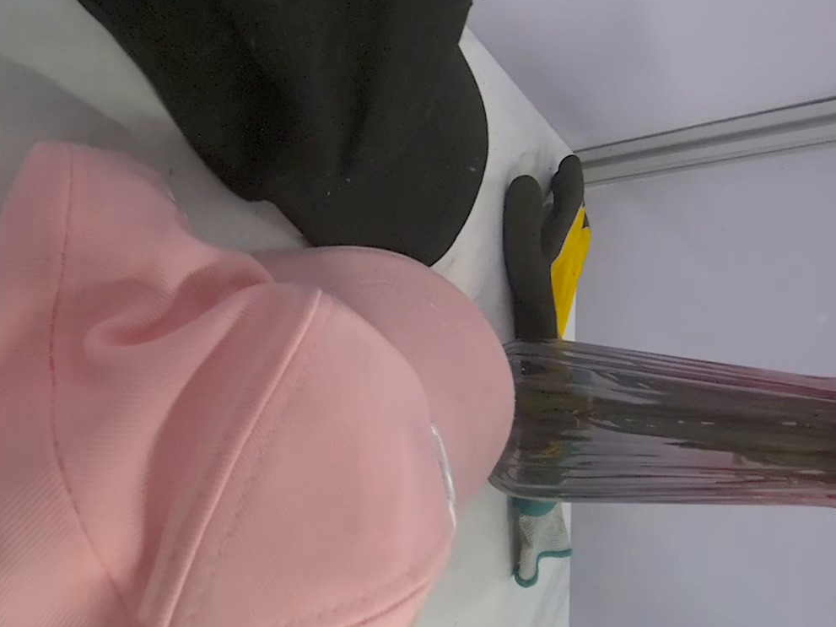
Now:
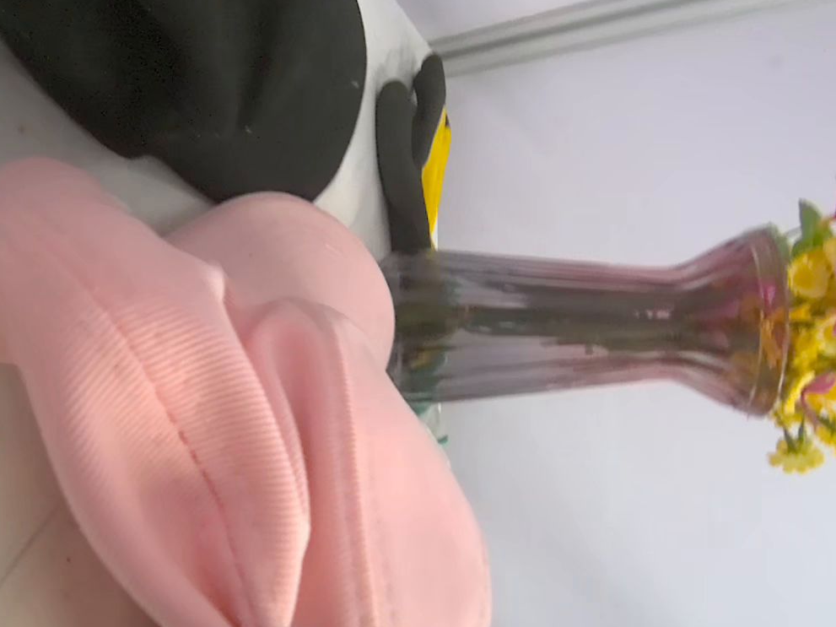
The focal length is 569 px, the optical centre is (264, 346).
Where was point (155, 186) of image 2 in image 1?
[261, 225]
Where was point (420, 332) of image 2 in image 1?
[542, 420]
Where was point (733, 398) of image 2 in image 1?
out of view
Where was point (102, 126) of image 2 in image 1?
[229, 172]
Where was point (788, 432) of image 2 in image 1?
out of view
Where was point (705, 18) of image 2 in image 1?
out of view
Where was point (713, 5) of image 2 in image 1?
out of view
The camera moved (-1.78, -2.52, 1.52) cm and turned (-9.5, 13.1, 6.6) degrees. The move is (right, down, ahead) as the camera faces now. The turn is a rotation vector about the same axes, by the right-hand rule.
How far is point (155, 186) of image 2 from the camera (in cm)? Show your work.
In image 1: (261, 225)
Lens distortion: small, but non-square pixels can throw off triangulation
Depth by eye ≈ 19.9 cm
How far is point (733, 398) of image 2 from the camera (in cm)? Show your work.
In image 1: out of view, so can't triangulate
Depth by eye ≈ 30.6 cm
